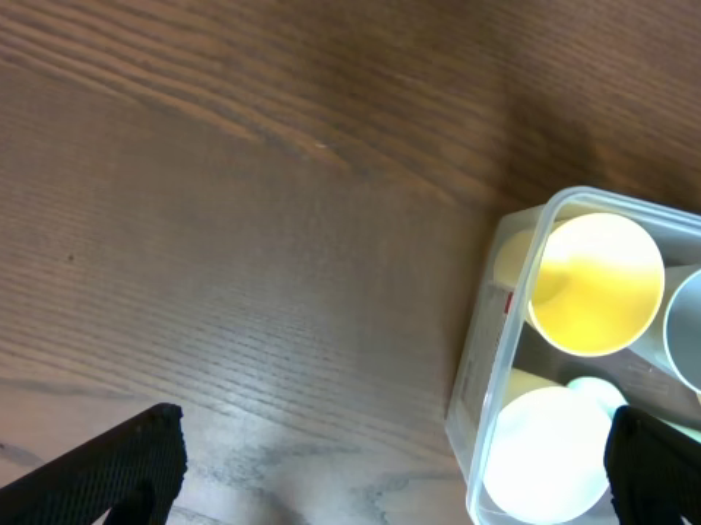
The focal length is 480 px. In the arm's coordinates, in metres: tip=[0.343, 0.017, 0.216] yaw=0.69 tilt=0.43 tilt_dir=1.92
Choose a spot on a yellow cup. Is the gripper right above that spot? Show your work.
Yellow cup: pixel (595, 304)
Spot straight below the gripper: (337, 296)
Gap right in the picture ≈ 0.152 m
Gap up in the picture ≈ 0.000 m
Picture right, in the arm's axes = (cos(yaw), sin(yaw)) = (cos(0.69), sin(0.69)) = (0.771, 0.637)
Picture up, in the arm's axes = (-sin(yaw), cos(yaw)) = (-0.637, 0.771)
Move = gap right * picture right + gap up * picture up = 0.152 * (0.771, 0.637) + 0.000 * (-0.637, 0.771) = (0.117, 0.097) m
New position = tip + move = (0.343, 0.017) + (0.117, 0.097) = (0.460, 0.114) m
Length of the move = sqrt(0.117^2 + 0.097^2) = 0.152 m
Lined up (within 0.02 m)? 0.152 >= 0.02, so no
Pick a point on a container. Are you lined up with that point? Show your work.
Container: pixel (695, 239)
Spot straight below the gripper: (337, 296)
Gap right in the picture ≈ 0.188 m
Gap up in the picture ≈ 0.039 m
Picture right, in the arm's axes = (cos(yaw), sin(yaw)) = (cos(0.69), sin(0.69)) = (0.771, 0.637)
Picture up, in the arm's axes = (-sin(yaw), cos(yaw)) = (-0.637, 0.771)
Move = gap right * picture right + gap up * picture up = 0.188 * (0.771, 0.637) + 0.039 * (-0.637, 0.771) = (0.120, 0.150) m
New position = tip + move = (0.343, 0.017) + (0.120, 0.150) = (0.463, 0.167) m
Length of the move = sqrt(0.120^2 + 0.150^2) = 0.192 m
Lined up (within 0.02 m)? 0.192 >= 0.02, so no
